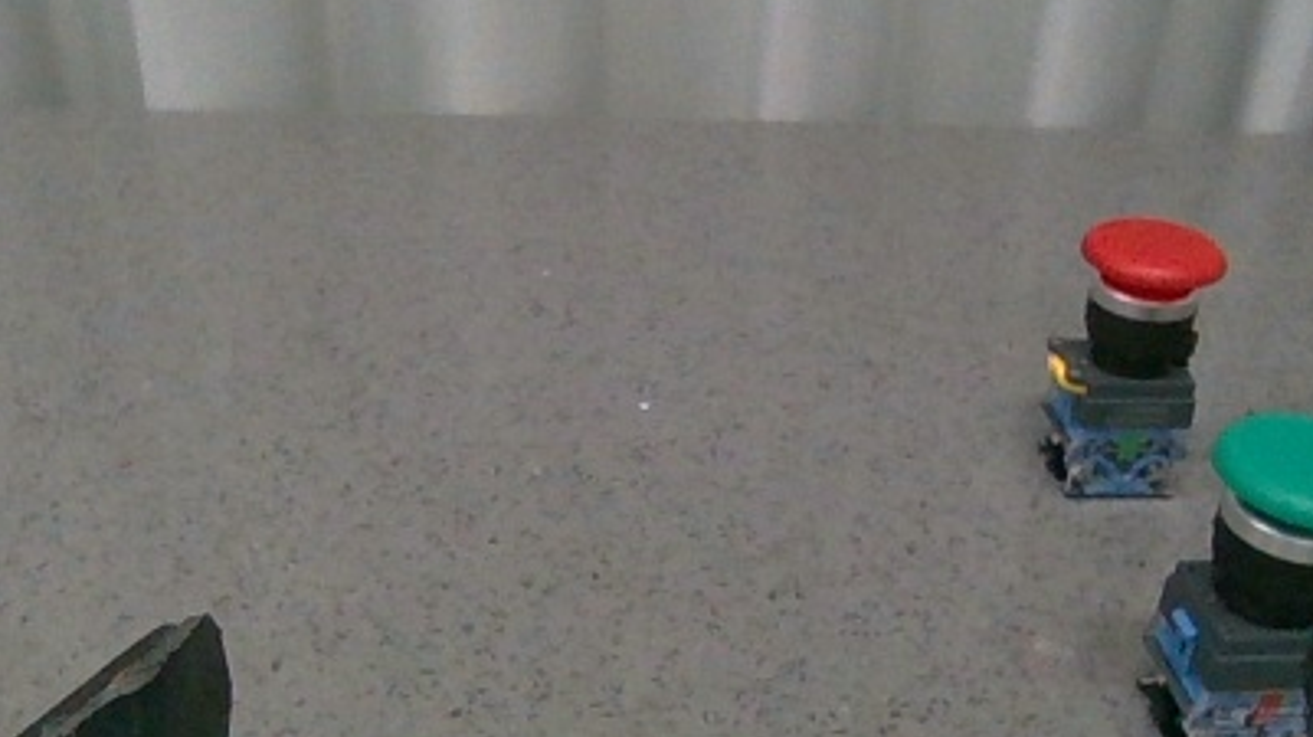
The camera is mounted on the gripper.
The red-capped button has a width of 3.7 centimeters.
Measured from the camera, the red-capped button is 35.6 centimeters away.
